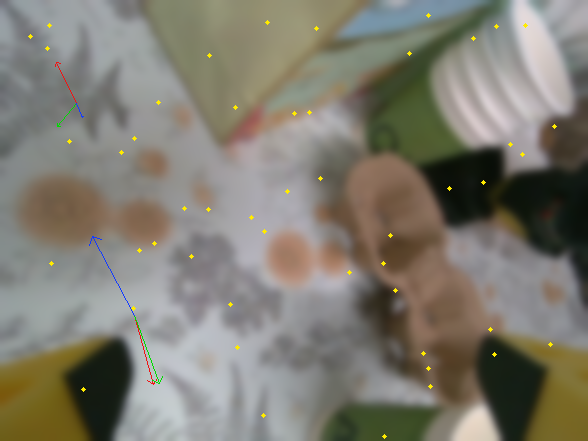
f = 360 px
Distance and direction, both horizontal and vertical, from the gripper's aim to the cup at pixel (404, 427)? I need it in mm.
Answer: 55 millimeters right, 108 millimeters down
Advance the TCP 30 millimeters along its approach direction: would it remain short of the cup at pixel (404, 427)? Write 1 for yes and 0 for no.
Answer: 1
